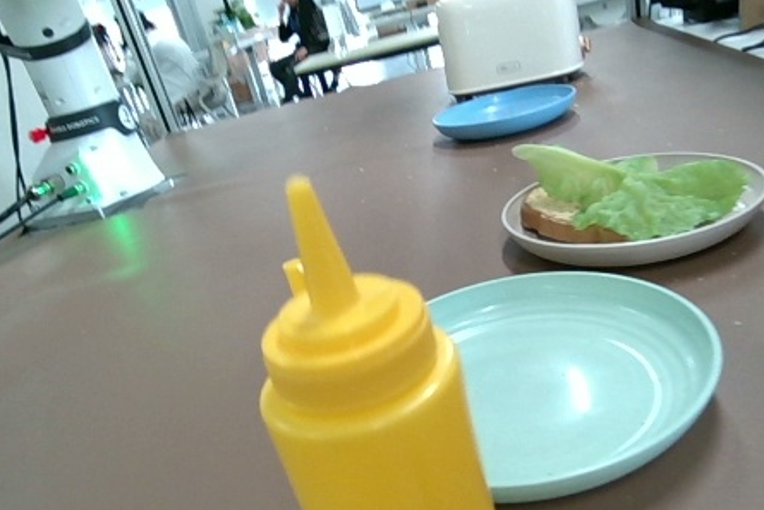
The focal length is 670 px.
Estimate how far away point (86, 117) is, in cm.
102.6
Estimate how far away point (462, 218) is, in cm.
63.7
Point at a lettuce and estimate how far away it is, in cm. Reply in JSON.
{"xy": [639, 200], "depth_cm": 46.7}
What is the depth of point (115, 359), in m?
0.53
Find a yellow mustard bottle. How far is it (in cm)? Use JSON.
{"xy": [364, 414], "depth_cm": 13.3}
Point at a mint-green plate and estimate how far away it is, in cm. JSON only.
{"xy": [594, 368], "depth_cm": 36.0}
